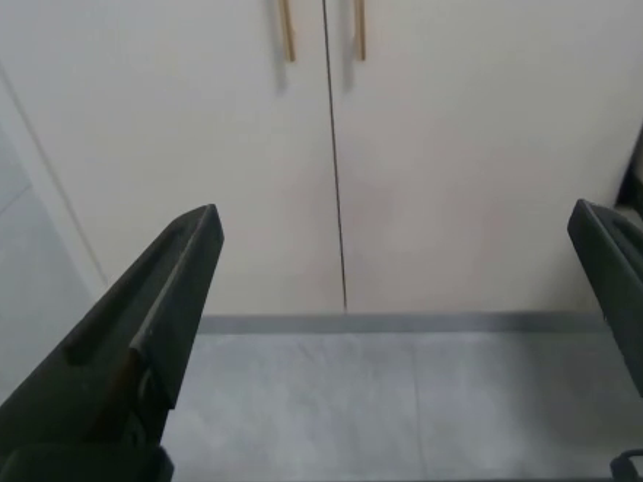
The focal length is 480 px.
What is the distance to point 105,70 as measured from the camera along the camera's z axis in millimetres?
591

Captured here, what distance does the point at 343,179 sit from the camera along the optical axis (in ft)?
2.191

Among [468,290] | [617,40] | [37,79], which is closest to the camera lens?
[617,40]

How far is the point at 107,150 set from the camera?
2.181ft

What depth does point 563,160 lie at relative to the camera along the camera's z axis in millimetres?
619

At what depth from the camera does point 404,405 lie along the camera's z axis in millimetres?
832

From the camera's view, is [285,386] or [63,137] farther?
[285,386]

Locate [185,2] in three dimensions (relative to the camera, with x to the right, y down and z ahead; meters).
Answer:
(-0.150, -0.266, 0.531)

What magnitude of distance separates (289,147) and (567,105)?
366 mm

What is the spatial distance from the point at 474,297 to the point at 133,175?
57.8cm

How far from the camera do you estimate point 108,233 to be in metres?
0.763

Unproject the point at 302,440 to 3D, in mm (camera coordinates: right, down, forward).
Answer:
(-31, 338, 803)

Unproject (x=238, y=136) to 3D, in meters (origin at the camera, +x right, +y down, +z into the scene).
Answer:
(-0.109, -0.140, 0.636)

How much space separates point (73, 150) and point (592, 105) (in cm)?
69.2

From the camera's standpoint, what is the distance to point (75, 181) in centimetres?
70.3

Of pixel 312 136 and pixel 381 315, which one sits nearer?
pixel 312 136

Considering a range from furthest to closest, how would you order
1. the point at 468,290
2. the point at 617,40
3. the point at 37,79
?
the point at 468,290 → the point at 37,79 → the point at 617,40

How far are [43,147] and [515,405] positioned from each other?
846mm

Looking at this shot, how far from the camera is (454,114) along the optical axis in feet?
1.935

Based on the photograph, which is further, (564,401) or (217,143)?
(564,401)

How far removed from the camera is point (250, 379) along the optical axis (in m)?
0.908

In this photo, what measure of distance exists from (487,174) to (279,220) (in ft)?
1.027

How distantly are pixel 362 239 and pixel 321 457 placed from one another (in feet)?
1.205
